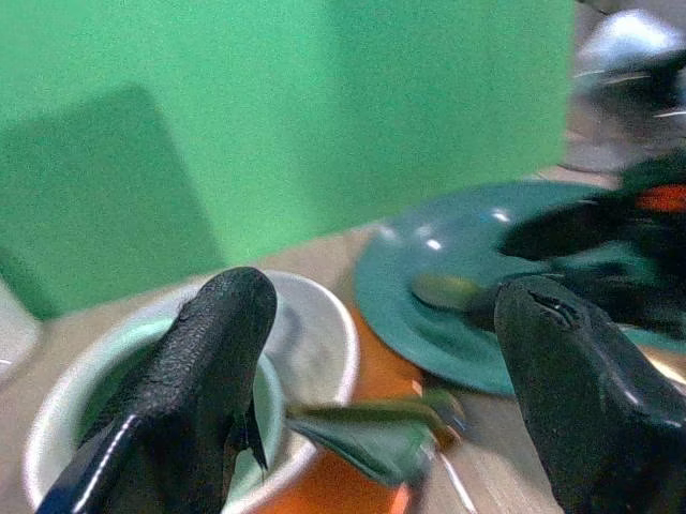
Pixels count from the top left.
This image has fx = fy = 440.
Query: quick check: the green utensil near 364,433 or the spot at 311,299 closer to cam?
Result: The green utensil near 364,433
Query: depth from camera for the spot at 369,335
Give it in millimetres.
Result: 283 mm
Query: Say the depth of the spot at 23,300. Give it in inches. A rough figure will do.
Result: 16 in
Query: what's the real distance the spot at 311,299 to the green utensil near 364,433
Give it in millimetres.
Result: 107 mm
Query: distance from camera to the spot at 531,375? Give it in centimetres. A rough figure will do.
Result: 8 cm
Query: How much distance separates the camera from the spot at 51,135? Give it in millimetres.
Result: 342 mm
